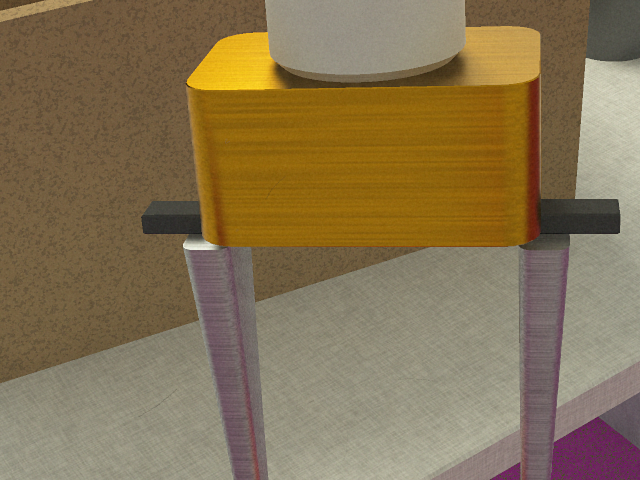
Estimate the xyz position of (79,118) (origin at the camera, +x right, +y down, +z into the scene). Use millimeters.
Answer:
(-126, -63, 706)

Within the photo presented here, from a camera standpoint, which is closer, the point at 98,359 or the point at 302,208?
the point at 302,208

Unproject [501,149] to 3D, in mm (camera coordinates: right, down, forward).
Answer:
(45, -23, 337)

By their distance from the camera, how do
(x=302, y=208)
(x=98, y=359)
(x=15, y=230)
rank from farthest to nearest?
(x=98, y=359), (x=15, y=230), (x=302, y=208)

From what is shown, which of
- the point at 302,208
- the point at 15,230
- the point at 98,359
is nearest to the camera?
the point at 302,208

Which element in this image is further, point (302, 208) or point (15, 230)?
point (15, 230)

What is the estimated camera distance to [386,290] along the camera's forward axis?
0.828 meters

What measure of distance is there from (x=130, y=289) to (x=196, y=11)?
17.3 centimetres

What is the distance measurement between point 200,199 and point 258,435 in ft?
0.292

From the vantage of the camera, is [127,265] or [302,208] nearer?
[302,208]

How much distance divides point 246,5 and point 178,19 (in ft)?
0.124

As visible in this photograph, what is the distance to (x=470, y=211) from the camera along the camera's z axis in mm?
345

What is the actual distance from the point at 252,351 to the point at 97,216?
0.357 metres

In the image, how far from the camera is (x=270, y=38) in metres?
0.353

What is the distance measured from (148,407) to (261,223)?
418mm

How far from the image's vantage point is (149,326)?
80.0 cm

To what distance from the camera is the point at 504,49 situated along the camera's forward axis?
35.9 centimetres

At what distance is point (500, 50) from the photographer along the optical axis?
14.11 inches

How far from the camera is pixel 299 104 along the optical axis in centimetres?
34.1

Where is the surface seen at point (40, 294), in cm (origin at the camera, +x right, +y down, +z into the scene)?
(-15.6, 3.0, 75.5)

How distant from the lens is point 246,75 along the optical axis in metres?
0.353

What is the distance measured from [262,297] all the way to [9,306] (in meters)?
0.156

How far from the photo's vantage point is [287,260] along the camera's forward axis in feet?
2.682
